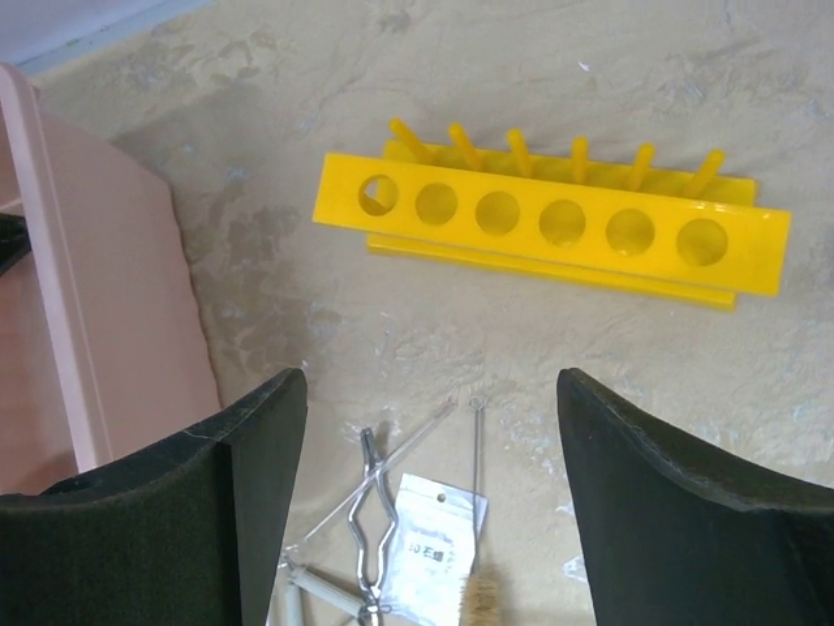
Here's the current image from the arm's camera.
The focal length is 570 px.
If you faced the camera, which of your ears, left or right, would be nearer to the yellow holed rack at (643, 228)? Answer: Left.
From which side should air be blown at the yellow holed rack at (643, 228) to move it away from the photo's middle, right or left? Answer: Left.
